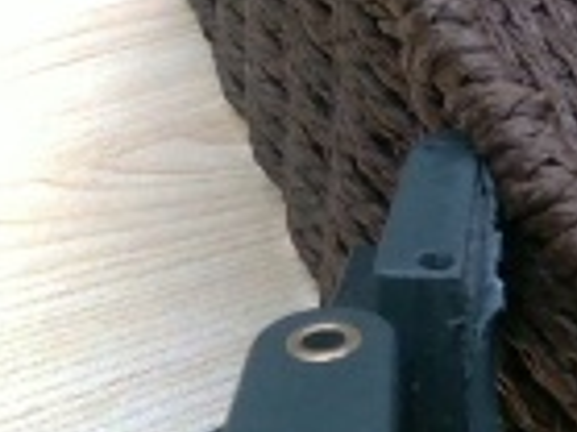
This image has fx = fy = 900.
If I'm looking through this camera, how far away is the spot at x=226, y=305?
[A] 4.8 centimetres
[B] 10.2 centimetres
[C] 21.6 centimetres
C
how far apart the spot at x=529, y=118 and the spot at x=122, y=359
[A] 14.2 centimetres
[B] 2.1 centimetres
[C] 7.5 centimetres
[D] 4.0 centimetres
A
Determine whether the spot at x=122, y=359 is positioned farther from the camera than the spot at x=541, y=326.
[A] No
[B] Yes
B
For the spot at x=429, y=10 and the spot at x=184, y=380, which is farther from the camera?
[A] the spot at x=429, y=10
[B] the spot at x=184, y=380
B
Please report the distance between the lens and the spot at x=176, y=213.
[A] 39.8 centimetres
[B] 23.2 centimetres
B
Depth of the spot at x=529, y=118 from the viewer?
[A] 13.1 centimetres
[B] 5.7 centimetres
[C] 8.6 centimetres
C
If you stretched a string from the spot at x=226, y=305 straight to the spot at x=541, y=326, how long would it be?
[A] 13.4 centimetres
[B] 28.2 centimetres
A
